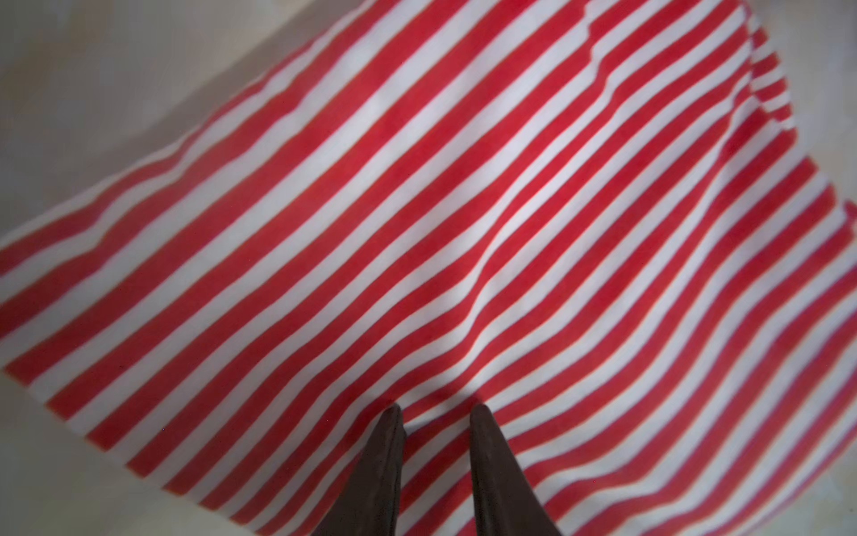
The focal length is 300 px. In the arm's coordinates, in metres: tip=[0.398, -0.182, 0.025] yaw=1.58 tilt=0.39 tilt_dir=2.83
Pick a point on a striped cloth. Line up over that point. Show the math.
Striped cloth: pixel (510, 203)
Spot straight below the gripper: (430, 430)
Gap right in the picture ~ 0.024 m
Gap up in the picture ~ 0.066 m
Picture right, in the arm's axes = (cos(yaw), sin(yaw)) = (cos(1.58), sin(1.58)) = (-0.009, 1.000)
Picture up, in the arm's axes = (-sin(yaw), cos(yaw)) = (-1.000, -0.009)
Move = gap right * picture right + gap up * picture up = 0.024 * (-0.009, 1.000) + 0.066 * (-1.000, -0.009) = (-0.066, 0.023) m
New position = tip + move = (0.398, -0.182) + (-0.066, 0.023) = (0.332, -0.159) m
Distance to move = sqrt((-0.066)**2 + 0.023**2) = 0.070 m
Lined up already (within 0.02 m)? 0.070 >= 0.02, so no
